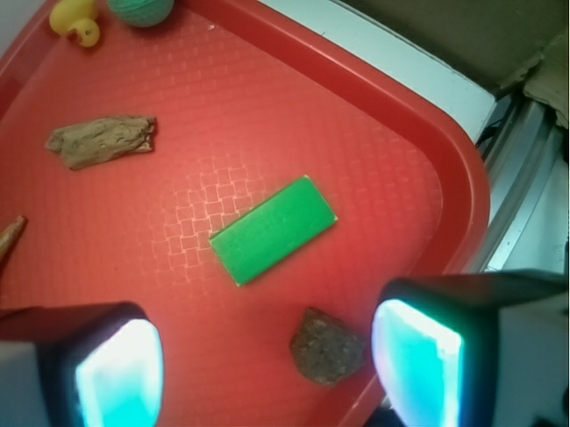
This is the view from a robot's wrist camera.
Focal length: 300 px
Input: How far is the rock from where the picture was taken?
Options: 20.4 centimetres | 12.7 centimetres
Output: 12.7 centimetres
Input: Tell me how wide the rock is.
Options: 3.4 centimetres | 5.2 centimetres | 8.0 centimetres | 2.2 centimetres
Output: 3.4 centimetres
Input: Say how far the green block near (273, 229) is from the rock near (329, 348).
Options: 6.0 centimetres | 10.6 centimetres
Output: 6.0 centimetres
